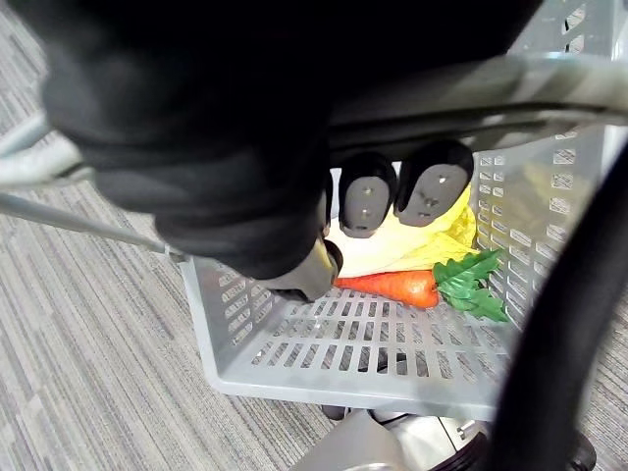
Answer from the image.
Tell me the distance between the basket at (218, 319) and point (271, 343). Answer: 0.063 metres
Measure point (534, 457) to point (112, 322), straight line. Answer: 0.934 metres
How far away does point (475, 359) sit from the point where this was shot? Answer: 0.241 metres
What's the depth of point (455, 86) in this frame? Answer: 0.067 metres
How far away from the viewer does the basket at (218, 319) sit? Answer: 0.272 metres
whether point (534, 93) is farther from the viewer than point (112, 322) Answer: no
